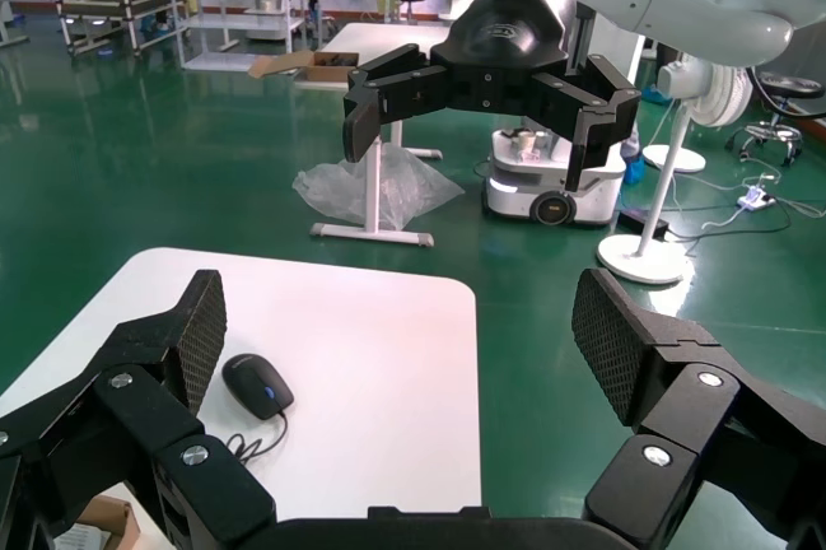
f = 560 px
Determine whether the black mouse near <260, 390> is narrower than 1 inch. no
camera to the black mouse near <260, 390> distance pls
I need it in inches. about 24.0 inches
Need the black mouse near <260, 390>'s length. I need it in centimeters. about 7.9 centimeters
